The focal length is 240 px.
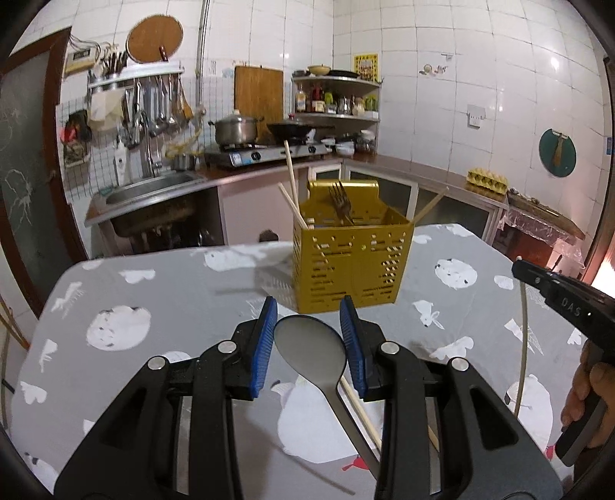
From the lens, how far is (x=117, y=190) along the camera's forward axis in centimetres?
92.1

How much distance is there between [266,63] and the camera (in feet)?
4.603

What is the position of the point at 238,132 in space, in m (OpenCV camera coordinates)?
(-0.370, -0.598, 1.134)

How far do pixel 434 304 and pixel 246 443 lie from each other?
0.327m

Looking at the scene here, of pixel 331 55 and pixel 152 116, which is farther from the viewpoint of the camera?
pixel 331 55

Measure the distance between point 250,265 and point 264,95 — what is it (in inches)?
62.99

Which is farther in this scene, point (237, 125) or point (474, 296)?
point (237, 125)

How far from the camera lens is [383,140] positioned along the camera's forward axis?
184.4cm

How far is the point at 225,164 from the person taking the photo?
1.104 m

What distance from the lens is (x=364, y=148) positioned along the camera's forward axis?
1.866 meters

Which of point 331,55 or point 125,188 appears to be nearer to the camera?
point 125,188

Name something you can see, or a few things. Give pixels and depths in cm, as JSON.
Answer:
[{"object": "yellow perforated utensil caddy", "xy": [351, 265], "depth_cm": 29.6}, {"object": "fork", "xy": [340, 201], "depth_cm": 33.2}, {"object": "metal spoon", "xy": [309, 346], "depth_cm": 10.8}, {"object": "grey patterned tablecloth", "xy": [162, 292], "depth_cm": 32.9}]

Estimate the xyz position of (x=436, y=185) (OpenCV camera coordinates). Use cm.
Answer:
(71.7, -33.1, 115.9)

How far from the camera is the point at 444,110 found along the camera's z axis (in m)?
1.371

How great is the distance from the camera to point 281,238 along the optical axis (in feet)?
4.924

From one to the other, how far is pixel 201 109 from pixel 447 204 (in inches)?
62.21

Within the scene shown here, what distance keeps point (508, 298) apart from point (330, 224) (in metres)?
0.380

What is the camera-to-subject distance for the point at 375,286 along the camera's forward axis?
1.057 feet
